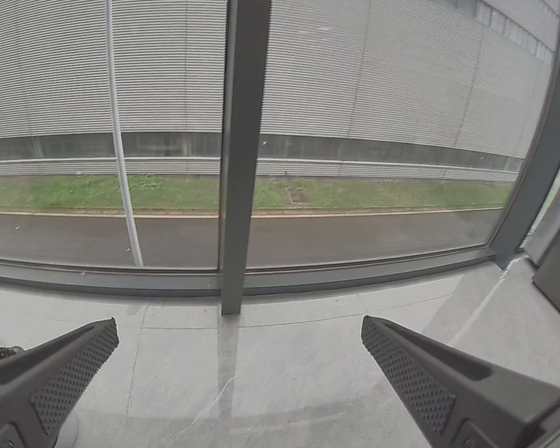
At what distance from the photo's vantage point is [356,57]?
636 millimetres

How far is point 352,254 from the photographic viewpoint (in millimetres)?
1098

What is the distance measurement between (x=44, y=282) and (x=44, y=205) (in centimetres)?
30.1

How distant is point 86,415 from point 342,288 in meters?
0.950

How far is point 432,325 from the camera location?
944 mm

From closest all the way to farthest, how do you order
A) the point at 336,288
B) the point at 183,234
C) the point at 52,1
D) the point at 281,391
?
the point at 52,1
the point at 281,391
the point at 183,234
the point at 336,288

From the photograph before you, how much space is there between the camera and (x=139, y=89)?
1.792 ft

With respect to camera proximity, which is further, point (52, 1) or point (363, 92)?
point (363, 92)

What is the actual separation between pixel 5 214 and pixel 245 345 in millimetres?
958

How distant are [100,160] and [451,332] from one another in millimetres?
1365

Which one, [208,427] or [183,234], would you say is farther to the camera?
[183,234]

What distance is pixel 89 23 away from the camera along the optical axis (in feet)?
1.351

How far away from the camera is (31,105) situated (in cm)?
47.1

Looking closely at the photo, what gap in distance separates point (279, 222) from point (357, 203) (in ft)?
0.960

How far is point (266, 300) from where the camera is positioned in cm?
94.6

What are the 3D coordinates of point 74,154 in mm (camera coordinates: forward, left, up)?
(592, 588, 188)

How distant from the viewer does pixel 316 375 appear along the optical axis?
0.743 metres

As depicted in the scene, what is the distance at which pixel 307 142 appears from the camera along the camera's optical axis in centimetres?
76.3

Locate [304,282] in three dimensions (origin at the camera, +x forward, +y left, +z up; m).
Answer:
(0.983, -0.091, -0.217)

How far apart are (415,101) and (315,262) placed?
2.271 ft

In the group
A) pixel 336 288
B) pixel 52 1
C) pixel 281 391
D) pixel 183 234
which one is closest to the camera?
pixel 52 1

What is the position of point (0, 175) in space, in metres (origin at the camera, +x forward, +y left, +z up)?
(0.541, 0.894, 0.132)

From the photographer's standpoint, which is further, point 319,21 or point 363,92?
point 363,92
